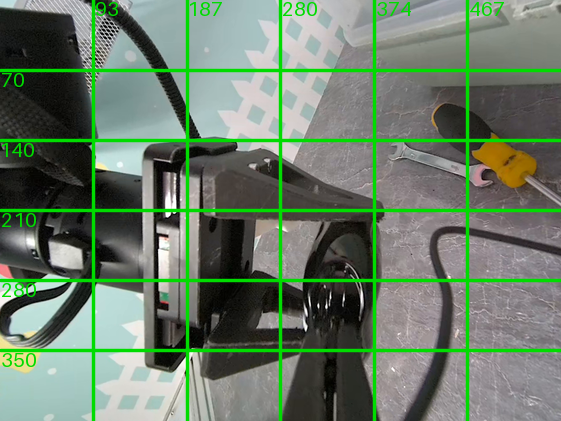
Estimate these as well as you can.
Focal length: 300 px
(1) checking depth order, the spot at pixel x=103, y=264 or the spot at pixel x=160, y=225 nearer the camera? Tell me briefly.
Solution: The spot at pixel x=160, y=225 is closest.
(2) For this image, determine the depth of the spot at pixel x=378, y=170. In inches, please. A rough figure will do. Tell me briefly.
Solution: It's about 14 in away.
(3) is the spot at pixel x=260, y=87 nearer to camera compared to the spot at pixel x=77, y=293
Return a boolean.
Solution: False
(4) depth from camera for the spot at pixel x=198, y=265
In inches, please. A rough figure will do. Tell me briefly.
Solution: Around 5 in.
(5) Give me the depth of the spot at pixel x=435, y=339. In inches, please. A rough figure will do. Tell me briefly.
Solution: The camera is 9 in from the spot at pixel x=435, y=339.
